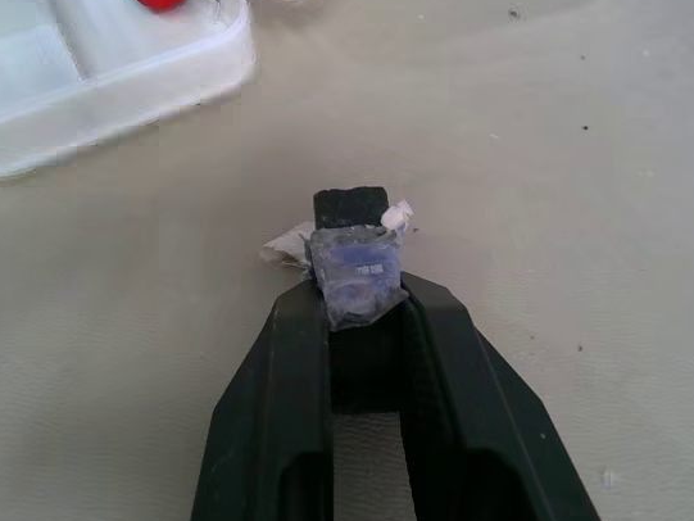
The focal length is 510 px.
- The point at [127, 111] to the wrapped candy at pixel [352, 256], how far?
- My estimate is 8.1 cm.
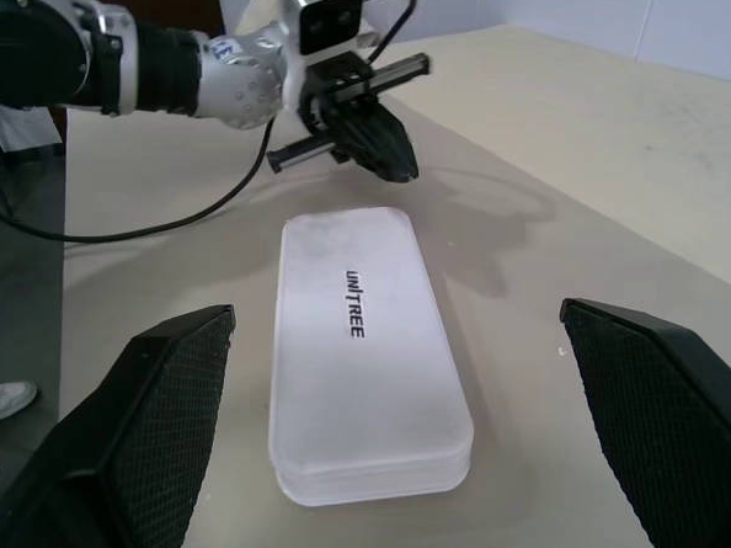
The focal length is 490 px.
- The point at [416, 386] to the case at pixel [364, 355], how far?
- My estimate is 3.0 cm.
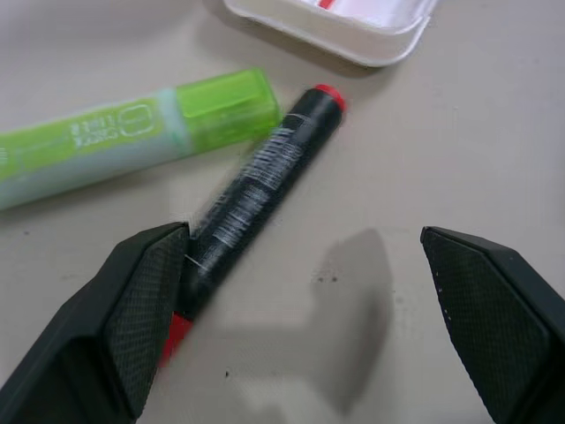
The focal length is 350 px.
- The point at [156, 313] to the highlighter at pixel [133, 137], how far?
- My estimate is 6.3 cm.
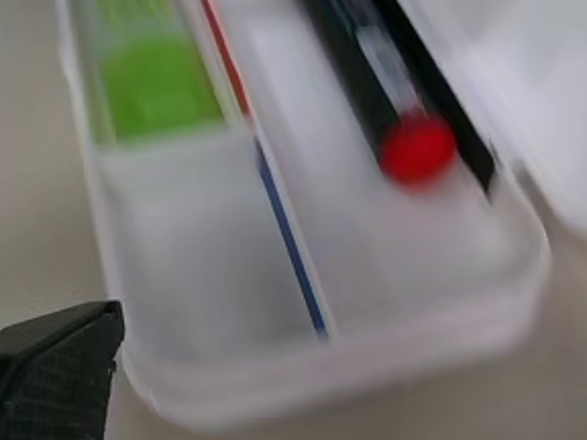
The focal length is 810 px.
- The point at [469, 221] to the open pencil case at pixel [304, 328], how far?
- My estimate is 4.7 cm.
